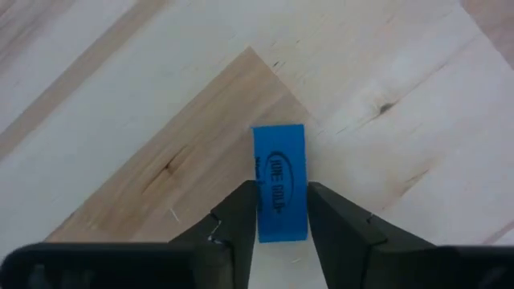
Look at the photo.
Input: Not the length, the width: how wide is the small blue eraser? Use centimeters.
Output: ~1.7 centimetres
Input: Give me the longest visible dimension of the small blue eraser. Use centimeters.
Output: ~4.1 centimetres
